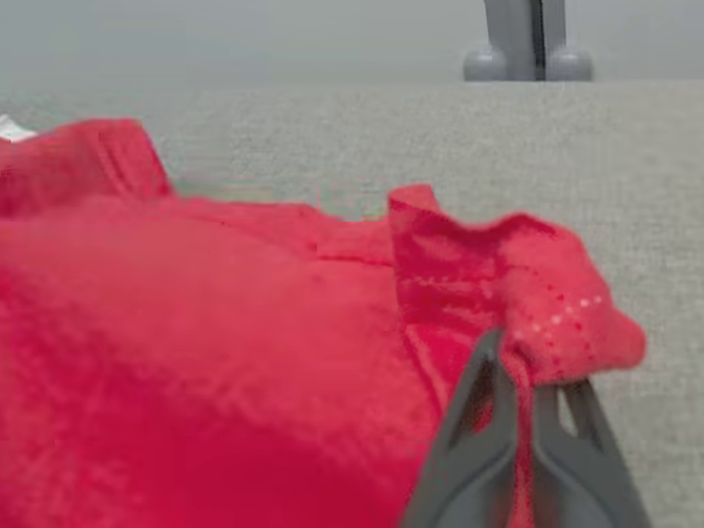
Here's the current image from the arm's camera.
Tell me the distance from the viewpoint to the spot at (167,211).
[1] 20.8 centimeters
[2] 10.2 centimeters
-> [1] 20.8 centimeters
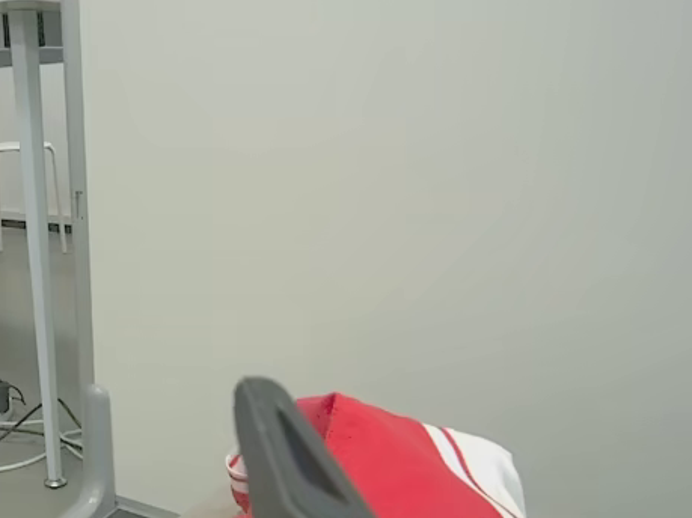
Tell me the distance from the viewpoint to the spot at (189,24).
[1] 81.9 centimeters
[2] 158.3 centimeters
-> [1] 81.9 centimeters
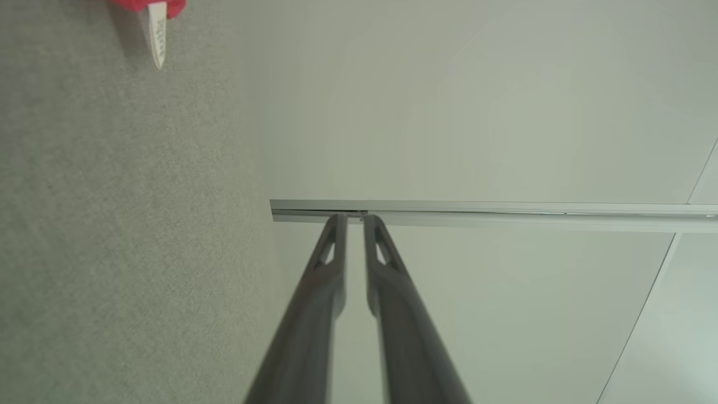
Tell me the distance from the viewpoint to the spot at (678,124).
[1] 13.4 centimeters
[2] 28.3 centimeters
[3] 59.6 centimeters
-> [3] 59.6 centimeters
